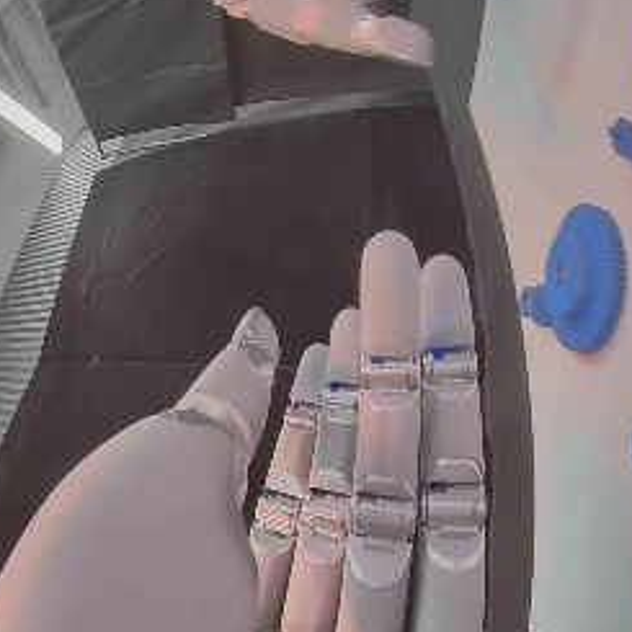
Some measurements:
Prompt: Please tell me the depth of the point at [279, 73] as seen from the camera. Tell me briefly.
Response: Approximately 1.267 m.

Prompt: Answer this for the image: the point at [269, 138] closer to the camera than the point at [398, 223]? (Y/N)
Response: N

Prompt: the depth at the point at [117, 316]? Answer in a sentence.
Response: I'd say 0.936 m.

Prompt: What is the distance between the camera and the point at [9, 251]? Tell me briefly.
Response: 1.361 m.

